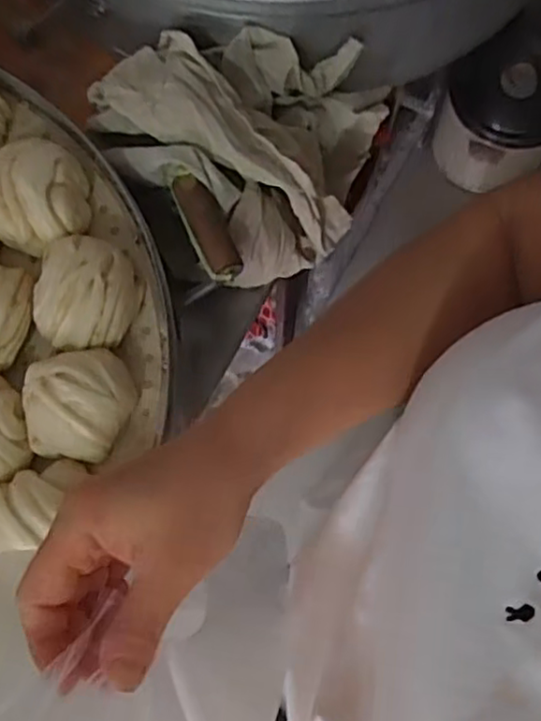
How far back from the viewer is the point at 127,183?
25.65 inches

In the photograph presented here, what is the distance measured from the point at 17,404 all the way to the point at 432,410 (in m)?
0.40

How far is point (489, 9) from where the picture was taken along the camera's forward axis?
0.70m

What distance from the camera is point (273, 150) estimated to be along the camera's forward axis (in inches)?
24.56

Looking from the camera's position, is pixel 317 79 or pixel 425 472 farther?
pixel 317 79

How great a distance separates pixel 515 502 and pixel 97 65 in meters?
0.71

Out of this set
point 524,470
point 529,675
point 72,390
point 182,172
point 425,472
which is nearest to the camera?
point 529,675

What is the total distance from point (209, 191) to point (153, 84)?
10.8 cm

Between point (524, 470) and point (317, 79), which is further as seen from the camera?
point (317, 79)

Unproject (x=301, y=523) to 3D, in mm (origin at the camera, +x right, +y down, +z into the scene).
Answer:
(23, 123, 475)

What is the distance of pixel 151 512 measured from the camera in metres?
0.27

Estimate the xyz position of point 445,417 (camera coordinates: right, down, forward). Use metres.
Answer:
(0.065, 0.023, 0.247)

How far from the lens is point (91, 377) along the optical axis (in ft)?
1.74

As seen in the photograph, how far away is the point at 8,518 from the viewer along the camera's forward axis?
1.570ft

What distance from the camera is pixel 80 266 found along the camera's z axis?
1.822ft

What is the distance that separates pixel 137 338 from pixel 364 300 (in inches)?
11.51

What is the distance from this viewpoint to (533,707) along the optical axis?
186 millimetres

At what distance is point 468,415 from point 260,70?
523 millimetres

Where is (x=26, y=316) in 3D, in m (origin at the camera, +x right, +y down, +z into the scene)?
(-0.210, -0.033, 0.567)

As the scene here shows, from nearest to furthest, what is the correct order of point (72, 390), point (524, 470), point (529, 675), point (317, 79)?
1. point (529, 675)
2. point (524, 470)
3. point (72, 390)
4. point (317, 79)

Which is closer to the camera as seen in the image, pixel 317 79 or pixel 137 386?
pixel 137 386

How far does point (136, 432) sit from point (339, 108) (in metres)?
0.37

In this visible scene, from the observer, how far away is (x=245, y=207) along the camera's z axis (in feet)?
2.09
